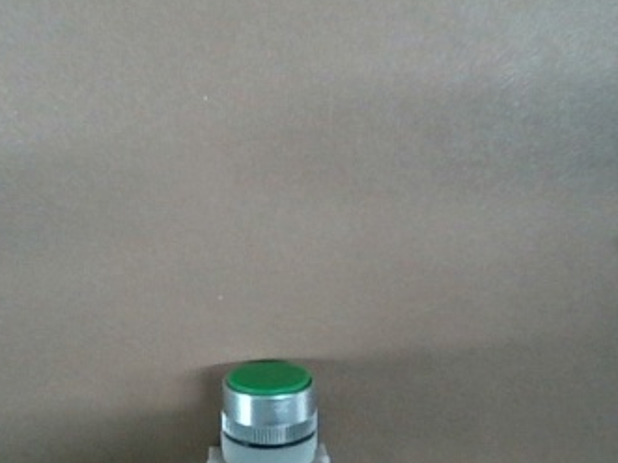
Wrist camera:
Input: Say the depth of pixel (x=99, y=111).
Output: About 8.0 in.
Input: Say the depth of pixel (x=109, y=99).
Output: About 8.0 in.
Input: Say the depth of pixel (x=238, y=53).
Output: About 8.1 in.
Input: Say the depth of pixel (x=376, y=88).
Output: About 8.3 in.
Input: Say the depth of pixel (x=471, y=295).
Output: About 8.7 in.
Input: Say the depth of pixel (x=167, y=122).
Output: About 8.1 in.
